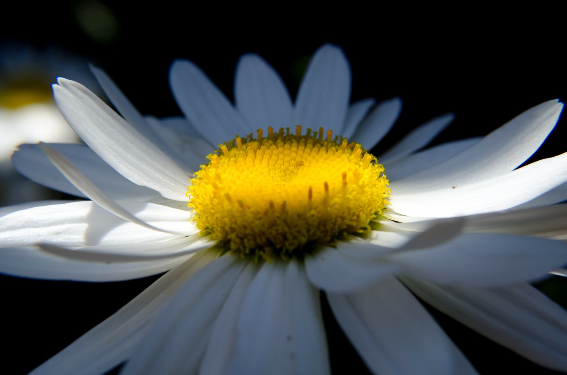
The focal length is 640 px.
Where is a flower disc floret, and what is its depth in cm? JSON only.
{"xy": [285, 194], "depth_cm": 6.3}
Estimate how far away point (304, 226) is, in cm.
6.2
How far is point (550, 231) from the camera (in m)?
0.058
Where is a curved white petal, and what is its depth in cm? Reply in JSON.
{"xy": [133, 249], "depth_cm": 6.0}
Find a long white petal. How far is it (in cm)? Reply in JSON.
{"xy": [490, 152], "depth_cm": 7.0}
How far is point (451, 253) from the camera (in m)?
0.053
